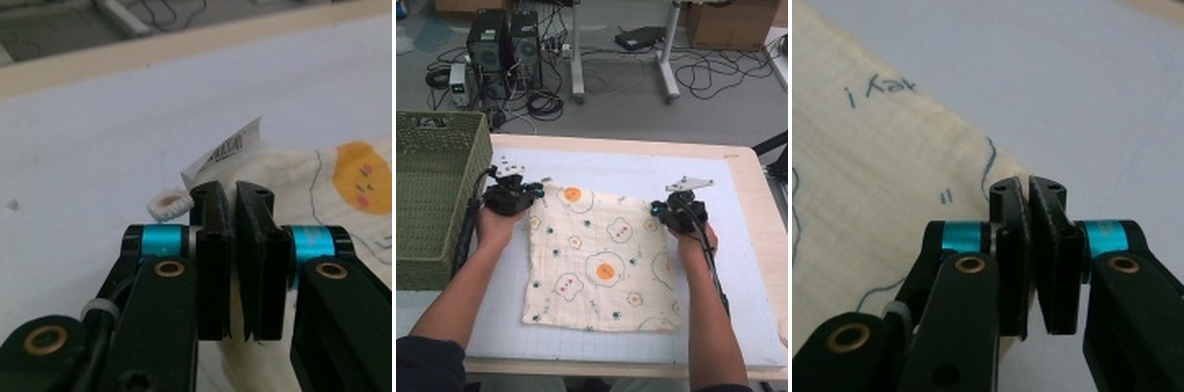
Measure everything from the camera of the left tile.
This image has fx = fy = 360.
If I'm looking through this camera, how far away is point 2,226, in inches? 6.7 in.
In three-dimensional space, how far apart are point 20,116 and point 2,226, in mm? 86 mm.
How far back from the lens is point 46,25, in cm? 162.4 cm.
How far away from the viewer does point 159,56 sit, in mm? 288 mm.
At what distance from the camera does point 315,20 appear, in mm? 362 mm.
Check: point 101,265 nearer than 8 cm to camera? No.
